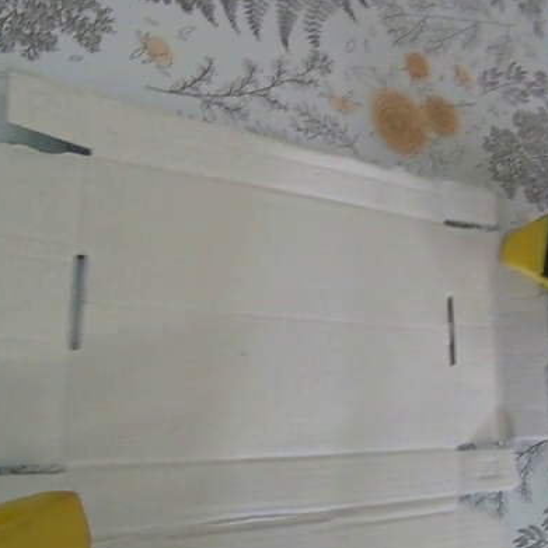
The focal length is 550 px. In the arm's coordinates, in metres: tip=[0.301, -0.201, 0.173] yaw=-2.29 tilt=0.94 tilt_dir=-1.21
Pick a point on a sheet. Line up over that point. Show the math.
Sheet: pixel (244, 325)
Going straight down, the gripper lands at: (147, 509)
Error right in the picture ≈ 0.037 m
Error up in the picture ≈ 0.083 m
Picture right, in the arm's axes = (cos(yaw), sin(yaw)) = (cos(-2.29), sin(-2.29)) = (-0.659, -0.752)
Picture up, in the arm's axes = (-sin(yaw), cos(yaw)) = (0.752, -0.659)
Move = error right * picture right + error up * picture up = 0.037 * (-0.659, -0.752) + 0.083 * (0.752, -0.659) = (0.038, -0.083) m
New position = tip + move = (0.301, -0.201) + (0.038, -0.083) = (0.339, -0.284) m
Length of the move = sqrt(0.038^2 + (-0.083)^2) = 0.091 m
Lined up before the move (within 0.02 m)? 0.091 >= 0.02, so no
